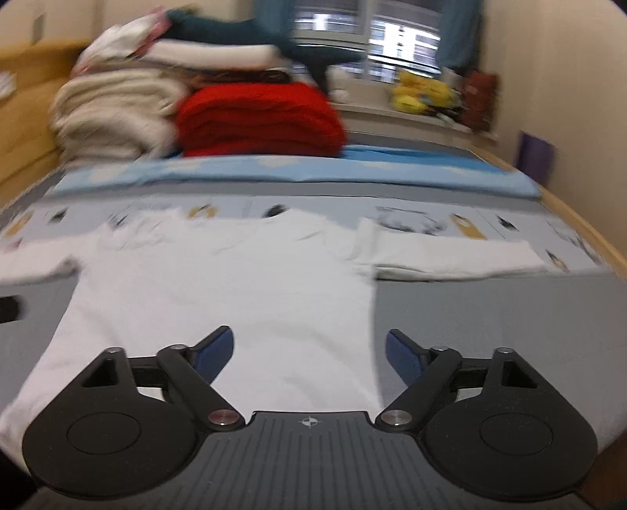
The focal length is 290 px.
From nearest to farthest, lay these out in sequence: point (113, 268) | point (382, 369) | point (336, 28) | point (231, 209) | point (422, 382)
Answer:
point (422, 382)
point (382, 369)
point (113, 268)
point (231, 209)
point (336, 28)

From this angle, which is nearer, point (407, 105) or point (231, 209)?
point (231, 209)

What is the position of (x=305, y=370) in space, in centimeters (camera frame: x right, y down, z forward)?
(-0.6, 11.8, 31.0)

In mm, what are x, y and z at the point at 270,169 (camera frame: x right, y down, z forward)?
(-112, -259, 782)

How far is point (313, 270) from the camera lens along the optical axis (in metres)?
0.457

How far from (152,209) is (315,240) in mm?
389

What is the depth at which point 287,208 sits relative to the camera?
2.070ft

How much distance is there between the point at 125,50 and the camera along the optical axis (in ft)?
2.242

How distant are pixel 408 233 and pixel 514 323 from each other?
27.7 cm

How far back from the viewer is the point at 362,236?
1.788 feet

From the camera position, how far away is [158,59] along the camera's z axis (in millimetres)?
747

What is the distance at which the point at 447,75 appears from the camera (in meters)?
1.462

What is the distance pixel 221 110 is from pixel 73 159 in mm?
656

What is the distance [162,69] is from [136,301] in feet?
2.848

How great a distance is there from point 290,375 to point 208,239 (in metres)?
0.310

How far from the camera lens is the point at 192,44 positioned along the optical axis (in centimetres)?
77.4

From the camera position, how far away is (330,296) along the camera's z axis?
41.1 centimetres

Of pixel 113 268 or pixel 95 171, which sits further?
pixel 95 171

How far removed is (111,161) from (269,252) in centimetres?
79.7

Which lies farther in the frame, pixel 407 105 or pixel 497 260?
pixel 407 105

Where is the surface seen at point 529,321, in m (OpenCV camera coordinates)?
(0.355, 0.095, 0.372)

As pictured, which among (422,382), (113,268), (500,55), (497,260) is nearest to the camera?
(422,382)

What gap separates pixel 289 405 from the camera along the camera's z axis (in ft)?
0.889
